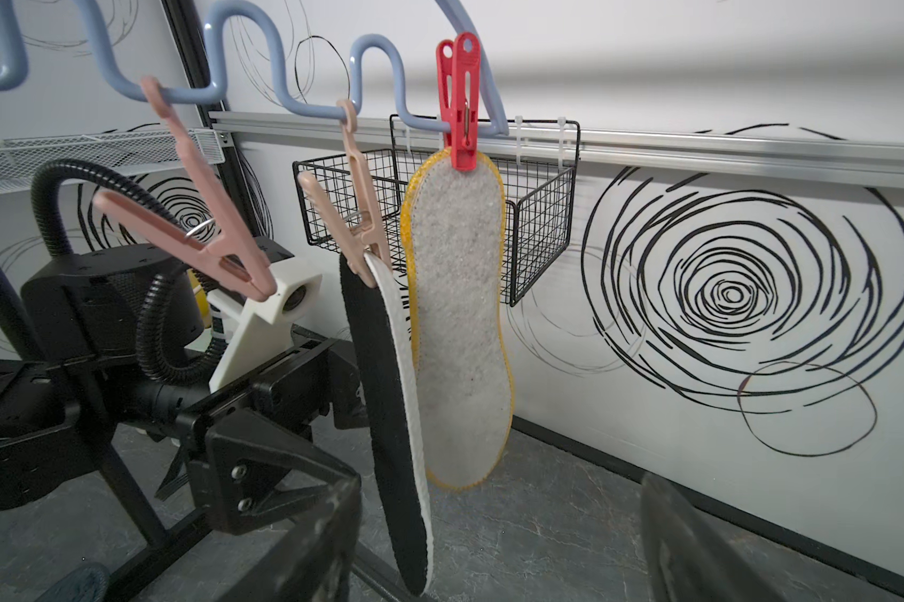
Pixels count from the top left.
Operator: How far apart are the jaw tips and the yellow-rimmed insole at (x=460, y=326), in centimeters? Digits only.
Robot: 10.9
